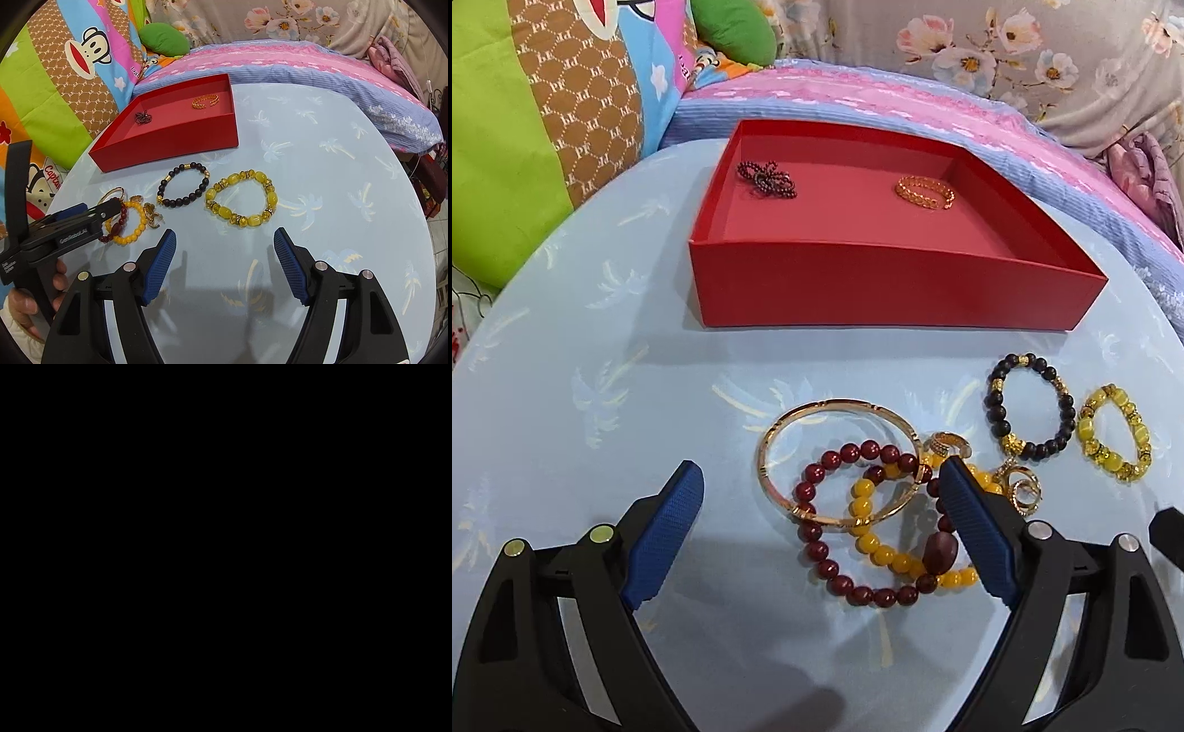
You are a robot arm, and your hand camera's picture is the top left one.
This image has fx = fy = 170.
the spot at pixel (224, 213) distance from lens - 167 millimetres
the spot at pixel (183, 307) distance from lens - 119 millimetres
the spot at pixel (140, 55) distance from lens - 543 millimetres
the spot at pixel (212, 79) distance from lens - 353 millimetres
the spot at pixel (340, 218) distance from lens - 144 millimetres
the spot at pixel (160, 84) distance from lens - 478 millimetres
